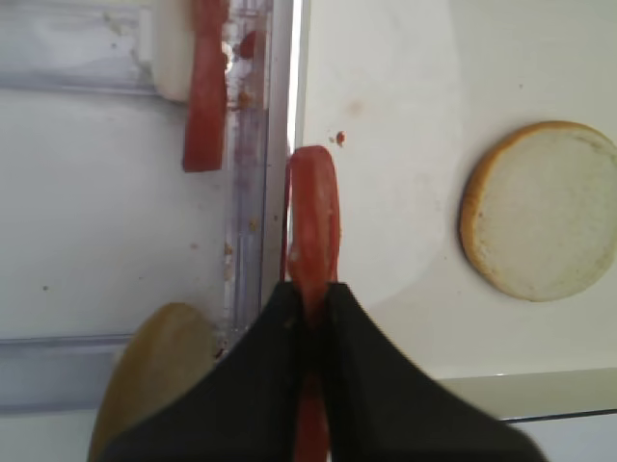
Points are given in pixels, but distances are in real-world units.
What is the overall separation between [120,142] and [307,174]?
0.12 m

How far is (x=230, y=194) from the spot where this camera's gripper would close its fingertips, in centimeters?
10.2

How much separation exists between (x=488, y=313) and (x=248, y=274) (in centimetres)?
12.6

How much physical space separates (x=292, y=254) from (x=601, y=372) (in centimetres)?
24.4

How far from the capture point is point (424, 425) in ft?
0.19

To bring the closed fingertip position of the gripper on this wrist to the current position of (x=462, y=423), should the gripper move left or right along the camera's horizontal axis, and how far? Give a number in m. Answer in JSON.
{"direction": "right", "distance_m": 0.018}

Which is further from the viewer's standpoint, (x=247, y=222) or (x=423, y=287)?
(x=423, y=287)

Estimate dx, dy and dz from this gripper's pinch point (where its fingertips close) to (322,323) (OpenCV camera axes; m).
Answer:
(0.002, -0.001, -0.013)

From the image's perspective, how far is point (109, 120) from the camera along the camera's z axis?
195 millimetres

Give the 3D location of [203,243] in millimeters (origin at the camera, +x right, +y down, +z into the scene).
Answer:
(-48, 16, 213)

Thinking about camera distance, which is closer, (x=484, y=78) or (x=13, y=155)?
(x=13, y=155)

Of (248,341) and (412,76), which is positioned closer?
(248,341)

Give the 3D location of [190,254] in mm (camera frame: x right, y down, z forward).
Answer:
(-54, 21, 212)

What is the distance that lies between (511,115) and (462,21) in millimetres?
50

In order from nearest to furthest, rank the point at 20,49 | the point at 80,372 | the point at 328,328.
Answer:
the point at 328,328 < the point at 20,49 < the point at 80,372

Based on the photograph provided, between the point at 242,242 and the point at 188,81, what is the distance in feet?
0.28

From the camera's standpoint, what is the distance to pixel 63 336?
0.21 meters

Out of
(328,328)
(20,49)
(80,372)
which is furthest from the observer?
(80,372)

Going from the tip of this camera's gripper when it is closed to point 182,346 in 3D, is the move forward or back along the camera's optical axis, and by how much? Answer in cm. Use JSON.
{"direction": "forward", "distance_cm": 4.3}

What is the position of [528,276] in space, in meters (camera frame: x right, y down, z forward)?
(0.106, 0.033, 0.230)

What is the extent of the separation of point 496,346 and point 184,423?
22.6 centimetres

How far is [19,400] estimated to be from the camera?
20.9 cm

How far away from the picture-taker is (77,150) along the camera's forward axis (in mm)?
195

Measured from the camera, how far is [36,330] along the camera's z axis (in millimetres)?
205

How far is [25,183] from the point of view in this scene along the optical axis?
194mm

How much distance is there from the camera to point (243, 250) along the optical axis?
21.6 centimetres

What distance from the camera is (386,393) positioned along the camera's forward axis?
6.9 centimetres
